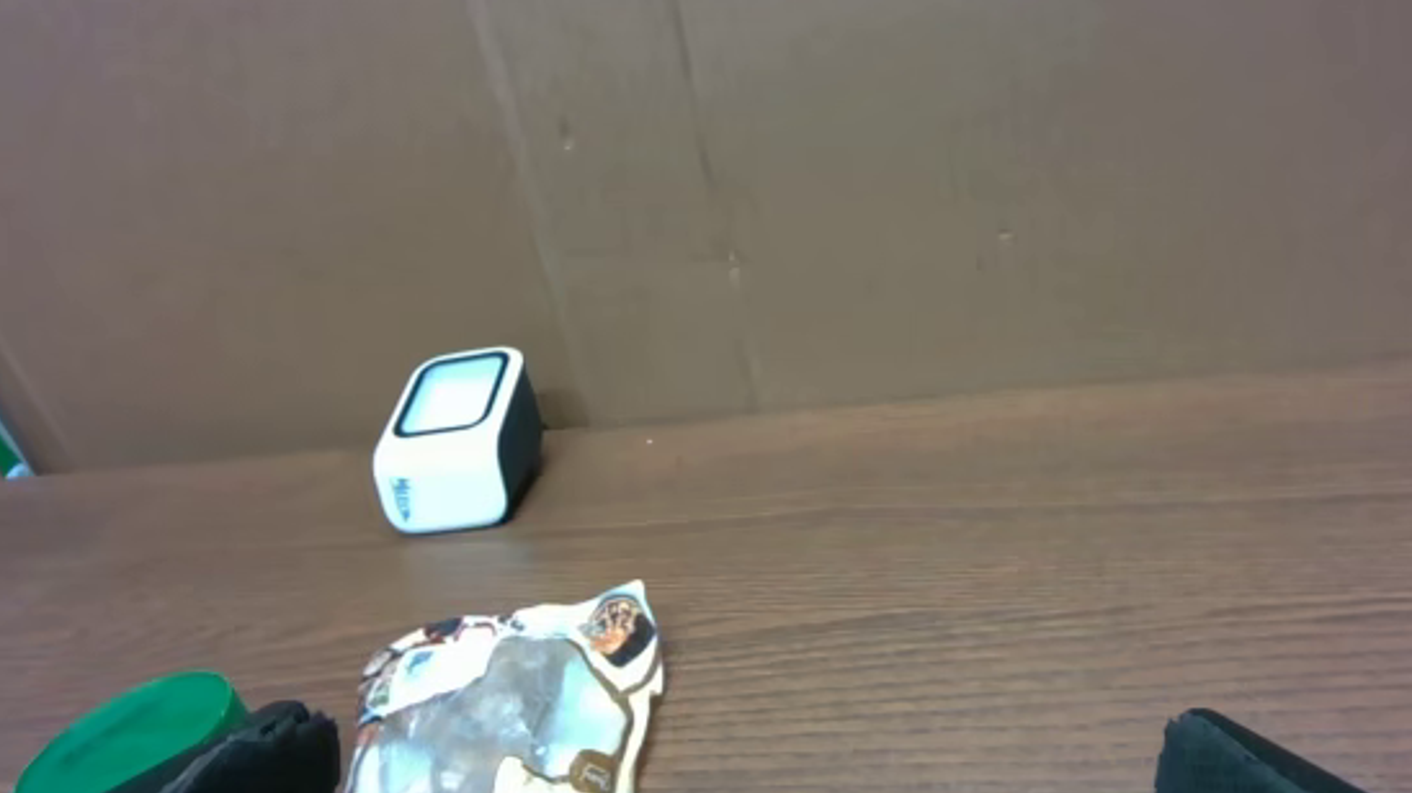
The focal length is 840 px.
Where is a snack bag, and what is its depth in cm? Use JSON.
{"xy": [503, 714], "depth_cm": 34.6}
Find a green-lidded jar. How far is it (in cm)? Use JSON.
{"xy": [179, 711], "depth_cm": 29.4}
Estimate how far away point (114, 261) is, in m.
0.752
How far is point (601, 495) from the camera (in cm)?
57.9
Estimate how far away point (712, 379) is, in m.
0.663
